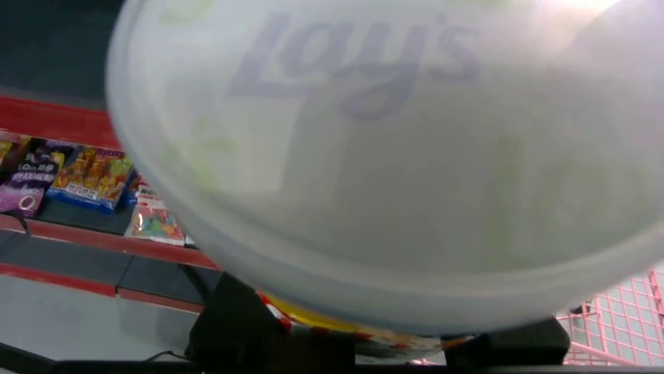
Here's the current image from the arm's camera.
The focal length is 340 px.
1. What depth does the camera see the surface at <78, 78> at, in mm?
338 mm
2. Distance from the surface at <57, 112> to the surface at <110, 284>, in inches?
36.4 in
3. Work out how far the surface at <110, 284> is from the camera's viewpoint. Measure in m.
1.057 m
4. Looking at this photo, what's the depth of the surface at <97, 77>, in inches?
13.3 in
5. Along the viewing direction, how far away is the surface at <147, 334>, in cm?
104.6 cm
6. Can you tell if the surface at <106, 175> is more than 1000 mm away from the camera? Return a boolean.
false
